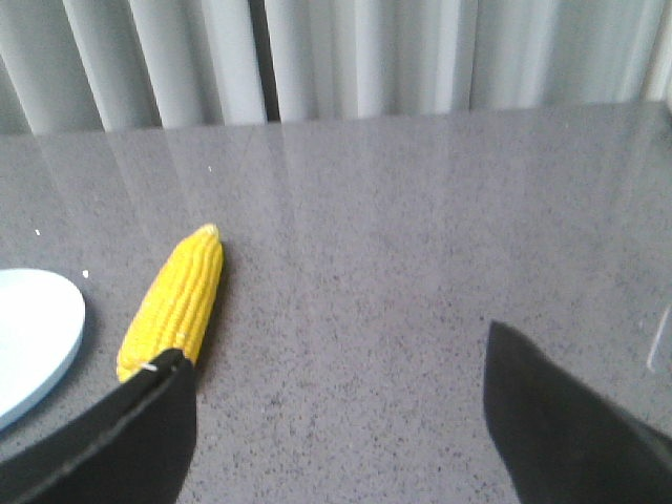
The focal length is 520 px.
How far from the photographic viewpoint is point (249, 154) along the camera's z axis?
26.03 inches

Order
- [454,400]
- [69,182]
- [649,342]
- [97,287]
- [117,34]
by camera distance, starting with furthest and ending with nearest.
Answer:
[117,34]
[69,182]
[97,287]
[649,342]
[454,400]

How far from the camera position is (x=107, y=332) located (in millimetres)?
416

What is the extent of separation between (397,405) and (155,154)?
0.486 metres

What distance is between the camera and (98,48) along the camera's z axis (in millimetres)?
705

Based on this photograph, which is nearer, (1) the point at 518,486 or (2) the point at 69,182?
(1) the point at 518,486

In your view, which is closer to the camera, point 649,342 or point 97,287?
point 649,342

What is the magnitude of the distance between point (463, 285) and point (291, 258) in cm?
15.6

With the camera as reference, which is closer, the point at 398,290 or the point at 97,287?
the point at 398,290

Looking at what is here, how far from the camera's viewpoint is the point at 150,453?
91mm

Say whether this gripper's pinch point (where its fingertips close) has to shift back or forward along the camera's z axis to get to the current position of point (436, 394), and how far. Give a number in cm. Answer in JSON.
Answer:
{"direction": "forward", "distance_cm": 23.1}

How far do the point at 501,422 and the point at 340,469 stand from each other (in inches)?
8.89

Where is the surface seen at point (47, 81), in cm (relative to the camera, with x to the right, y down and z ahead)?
(-40.3, -22.4, 73.8)

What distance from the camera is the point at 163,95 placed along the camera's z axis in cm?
74.5

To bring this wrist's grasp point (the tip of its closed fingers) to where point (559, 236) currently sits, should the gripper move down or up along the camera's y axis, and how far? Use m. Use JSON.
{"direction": "up", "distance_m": 0.035}

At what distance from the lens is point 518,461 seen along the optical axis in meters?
0.101

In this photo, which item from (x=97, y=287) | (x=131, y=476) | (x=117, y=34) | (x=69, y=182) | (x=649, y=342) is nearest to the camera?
(x=131, y=476)

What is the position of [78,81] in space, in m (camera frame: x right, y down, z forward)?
(-0.365, -0.227, 0.748)

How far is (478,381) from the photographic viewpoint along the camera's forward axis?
13.95 inches

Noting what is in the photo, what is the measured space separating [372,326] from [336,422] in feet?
0.293

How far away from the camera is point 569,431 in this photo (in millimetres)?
81

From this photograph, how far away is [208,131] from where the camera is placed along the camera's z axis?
0.729 m

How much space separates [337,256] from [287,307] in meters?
0.077

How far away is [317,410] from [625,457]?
0.291 m

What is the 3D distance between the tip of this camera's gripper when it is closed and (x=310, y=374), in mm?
260

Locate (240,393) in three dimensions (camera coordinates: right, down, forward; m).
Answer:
(-0.063, 0.106, 0.359)

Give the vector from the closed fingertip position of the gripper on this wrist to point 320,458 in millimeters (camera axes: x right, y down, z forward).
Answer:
(-10, 101, 199)
